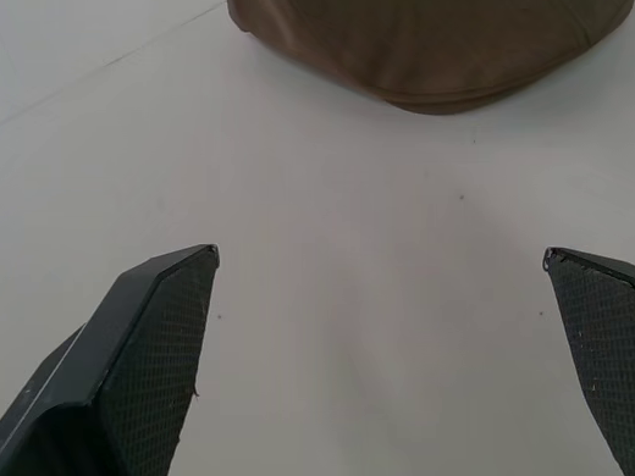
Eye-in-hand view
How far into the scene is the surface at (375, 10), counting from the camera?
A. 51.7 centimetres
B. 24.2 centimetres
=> B.
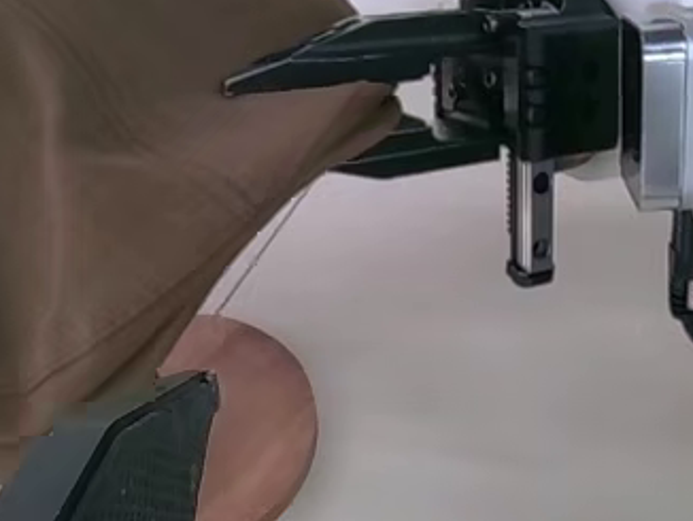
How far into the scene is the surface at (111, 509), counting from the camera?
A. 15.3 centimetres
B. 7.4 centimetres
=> B.
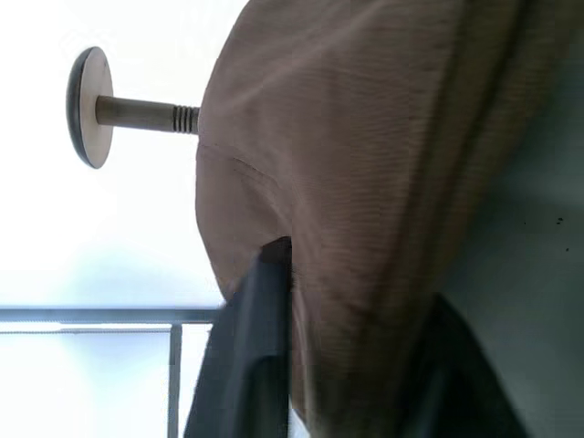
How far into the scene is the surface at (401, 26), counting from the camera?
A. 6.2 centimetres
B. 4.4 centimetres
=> A.
